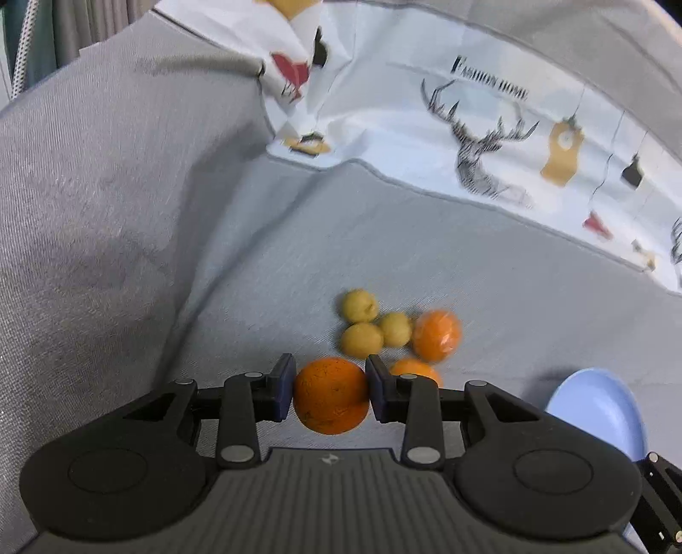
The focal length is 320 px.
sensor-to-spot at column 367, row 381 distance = 5.1 in
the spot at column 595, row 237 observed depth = 14.6 in
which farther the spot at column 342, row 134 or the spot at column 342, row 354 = the spot at column 342, row 134
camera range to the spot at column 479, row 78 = 13.4 in
